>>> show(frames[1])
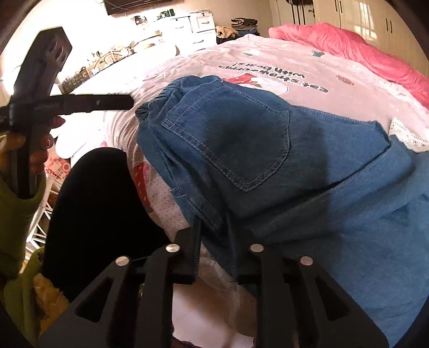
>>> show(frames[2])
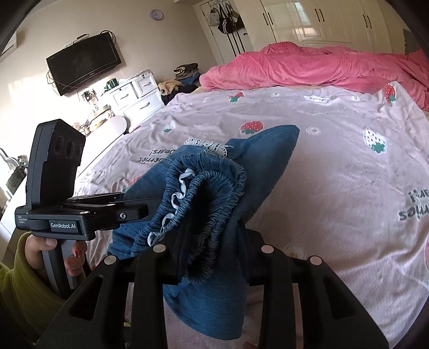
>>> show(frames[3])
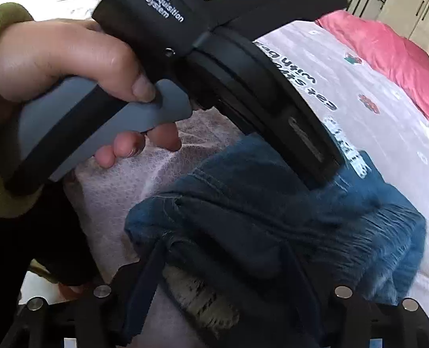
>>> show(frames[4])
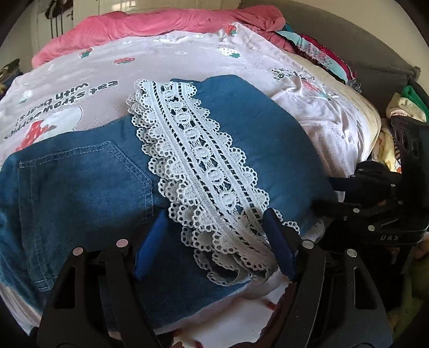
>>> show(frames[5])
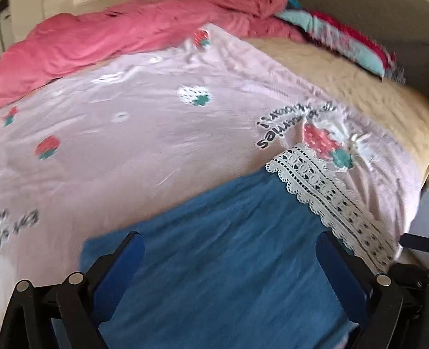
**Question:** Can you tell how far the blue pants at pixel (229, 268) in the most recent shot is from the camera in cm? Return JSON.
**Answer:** {"result_cm": 18.4}

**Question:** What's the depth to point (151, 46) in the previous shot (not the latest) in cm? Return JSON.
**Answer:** {"result_cm": 37.2}

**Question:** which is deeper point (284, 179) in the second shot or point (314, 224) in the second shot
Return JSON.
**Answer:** {"result": "point (284, 179) in the second shot"}

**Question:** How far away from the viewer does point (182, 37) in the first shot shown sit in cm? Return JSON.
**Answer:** {"result_cm": 102.4}

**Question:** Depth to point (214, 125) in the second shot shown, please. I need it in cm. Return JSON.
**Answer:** {"result_cm": 44.3}

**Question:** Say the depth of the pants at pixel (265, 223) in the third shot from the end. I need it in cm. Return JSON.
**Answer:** {"result_cm": 11.9}

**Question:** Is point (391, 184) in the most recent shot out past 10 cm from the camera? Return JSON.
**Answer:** {"result": true}

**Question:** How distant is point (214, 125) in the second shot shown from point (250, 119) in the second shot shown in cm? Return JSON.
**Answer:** {"result_cm": 10.0}

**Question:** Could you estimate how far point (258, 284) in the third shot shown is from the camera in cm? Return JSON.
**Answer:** {"result_cm": 10.7}

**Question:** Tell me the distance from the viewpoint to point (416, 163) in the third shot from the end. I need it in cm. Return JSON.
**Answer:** {"result_cm": 30.6}

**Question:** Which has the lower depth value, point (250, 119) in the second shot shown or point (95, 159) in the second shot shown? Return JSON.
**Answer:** {"result": "point (250, 119) in the second shot shown"}

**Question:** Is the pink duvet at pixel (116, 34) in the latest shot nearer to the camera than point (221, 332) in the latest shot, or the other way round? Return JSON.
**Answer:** {"result": "point (221, 332) in the latest shot"}

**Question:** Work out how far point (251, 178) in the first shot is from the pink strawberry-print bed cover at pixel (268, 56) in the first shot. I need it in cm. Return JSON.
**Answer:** {"result_cm": 45.4}

